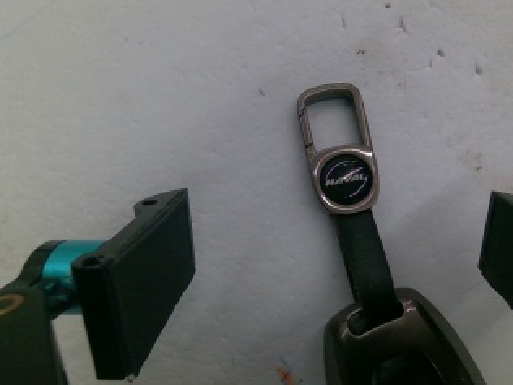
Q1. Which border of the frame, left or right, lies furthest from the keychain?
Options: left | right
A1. left

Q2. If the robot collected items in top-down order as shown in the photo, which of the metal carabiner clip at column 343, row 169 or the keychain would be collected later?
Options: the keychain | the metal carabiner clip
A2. the keychain

